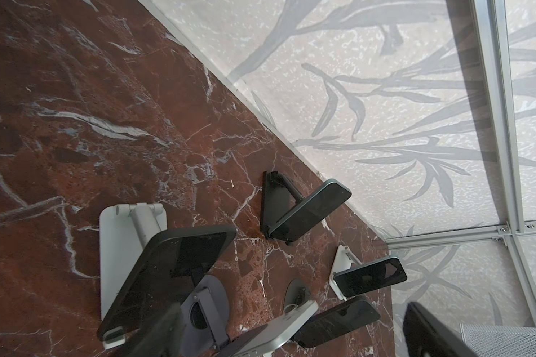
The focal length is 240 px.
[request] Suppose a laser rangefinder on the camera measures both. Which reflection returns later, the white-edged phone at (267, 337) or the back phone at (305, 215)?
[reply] the back phone
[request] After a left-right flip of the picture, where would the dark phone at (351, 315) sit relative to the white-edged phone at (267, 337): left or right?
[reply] left
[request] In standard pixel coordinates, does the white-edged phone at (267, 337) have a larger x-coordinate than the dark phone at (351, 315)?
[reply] no
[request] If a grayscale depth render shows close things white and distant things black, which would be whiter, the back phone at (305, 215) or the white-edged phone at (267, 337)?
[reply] the white-edged phone
